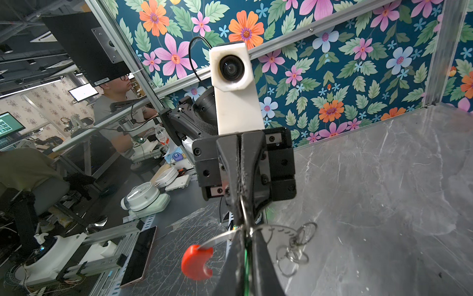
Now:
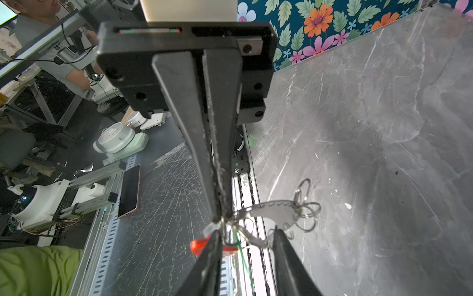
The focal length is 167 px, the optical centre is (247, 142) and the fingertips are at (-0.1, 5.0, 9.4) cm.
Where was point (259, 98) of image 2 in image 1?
[289, 174]
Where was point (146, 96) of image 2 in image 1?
[209, 173]
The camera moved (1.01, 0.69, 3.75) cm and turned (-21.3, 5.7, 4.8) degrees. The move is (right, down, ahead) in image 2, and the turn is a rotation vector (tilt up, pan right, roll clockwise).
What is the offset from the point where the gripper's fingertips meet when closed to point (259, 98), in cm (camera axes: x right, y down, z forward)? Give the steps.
Match in image 1: (289, 174)
Lens distortion: small, but non-square pixels can throw off triangulation
Estimated depth ~ 13.7 cm
Right of the camera = (x - centre x) * depth / focal length = (259 - 247) * 13.7 / 167 = 1.0 cm
Down from the camera = (y - centre y) * depth / focal length = (98 - 142) * 13.7 / 167 = -3.6 cm
From the fingertips = (right, down, depth) - fingertips = (1.0, -3.6, 13.7) - (-0.1, 5.0, 9.4) = (1.1, -8.6, 4.3) cm
Between the fingers? no
